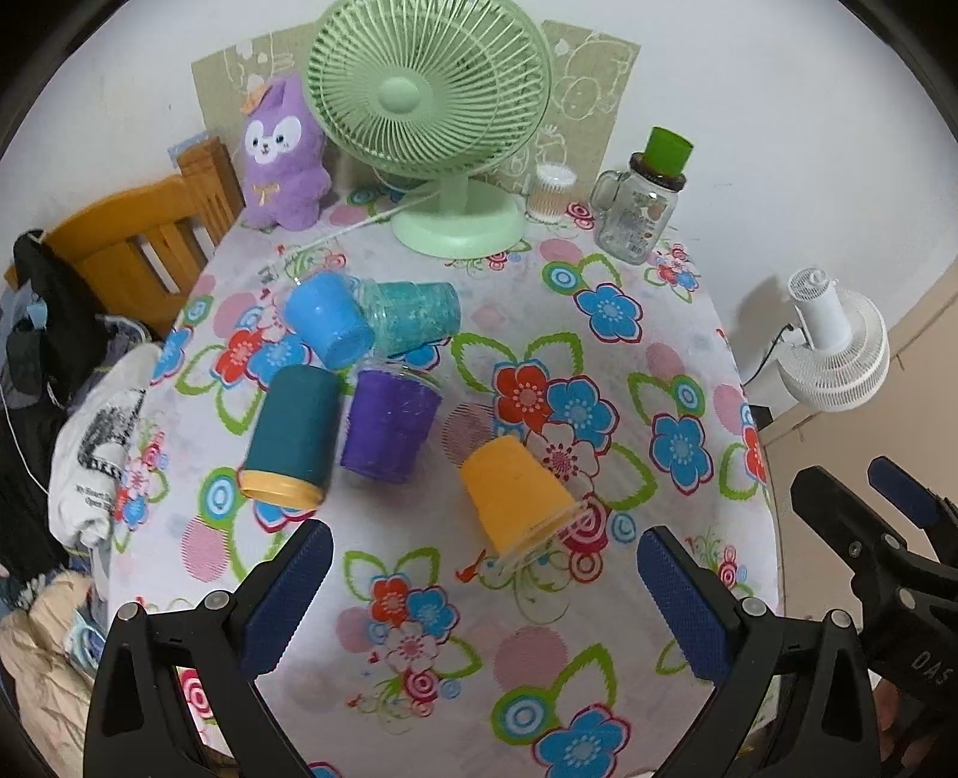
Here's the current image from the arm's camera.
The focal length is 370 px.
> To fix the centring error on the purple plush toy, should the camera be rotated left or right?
left
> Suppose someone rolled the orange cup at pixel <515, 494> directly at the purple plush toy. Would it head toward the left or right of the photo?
left
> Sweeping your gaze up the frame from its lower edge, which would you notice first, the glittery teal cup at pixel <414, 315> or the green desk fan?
the glittery teal cup
